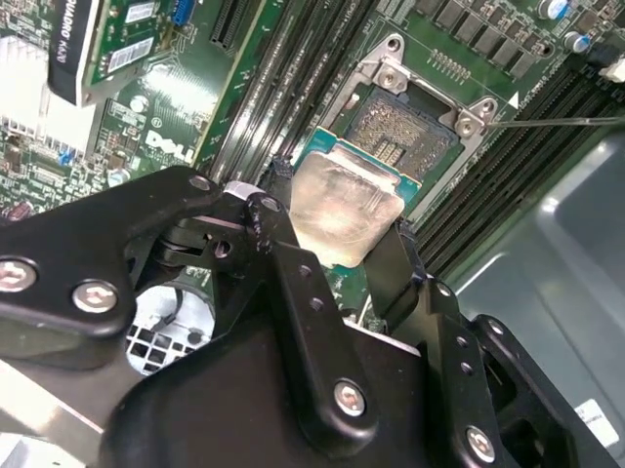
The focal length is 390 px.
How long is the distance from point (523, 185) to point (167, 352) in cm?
26.3

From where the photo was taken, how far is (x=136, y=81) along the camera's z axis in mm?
183

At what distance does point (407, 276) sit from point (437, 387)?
0.170 feet

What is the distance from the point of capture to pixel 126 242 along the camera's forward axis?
0.075 meters

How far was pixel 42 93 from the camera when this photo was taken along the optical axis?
178mm

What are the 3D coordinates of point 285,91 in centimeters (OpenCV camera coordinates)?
(-1.2, -6.7, 18.2)

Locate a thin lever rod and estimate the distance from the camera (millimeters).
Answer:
(557,121), 185 millimeters

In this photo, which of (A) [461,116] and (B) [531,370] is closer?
(B) [531,370]

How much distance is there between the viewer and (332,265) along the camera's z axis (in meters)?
0.161

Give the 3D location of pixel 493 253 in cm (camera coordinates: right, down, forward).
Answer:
(11.0, 1.3, 23.3)

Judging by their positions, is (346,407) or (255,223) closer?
(346,407)

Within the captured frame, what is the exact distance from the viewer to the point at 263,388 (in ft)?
0.211

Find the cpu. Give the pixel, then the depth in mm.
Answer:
(347,207), 143 mm

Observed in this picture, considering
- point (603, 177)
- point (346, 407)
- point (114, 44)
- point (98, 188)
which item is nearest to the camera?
point (346, 407)

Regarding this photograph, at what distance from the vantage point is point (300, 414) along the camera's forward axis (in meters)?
0.062

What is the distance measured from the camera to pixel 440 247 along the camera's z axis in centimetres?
23.3

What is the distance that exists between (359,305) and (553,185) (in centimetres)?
13.7

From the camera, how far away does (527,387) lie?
94 millimetres

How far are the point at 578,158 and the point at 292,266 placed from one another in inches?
7.50
